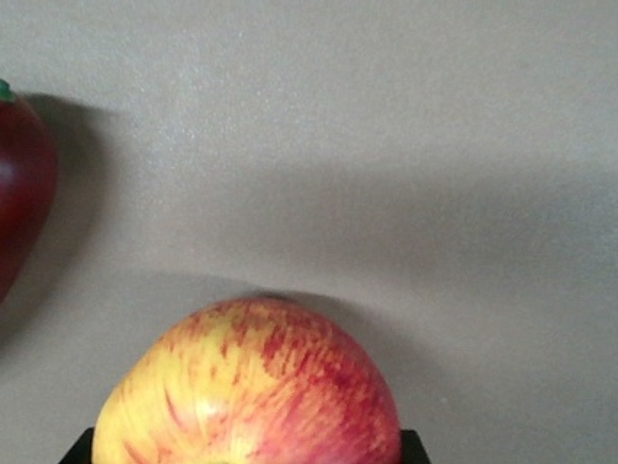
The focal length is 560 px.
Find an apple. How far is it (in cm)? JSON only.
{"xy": [247, 450], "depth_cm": 11.2}
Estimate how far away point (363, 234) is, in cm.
16.9
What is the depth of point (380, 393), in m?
0.130
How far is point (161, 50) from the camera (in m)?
0.168
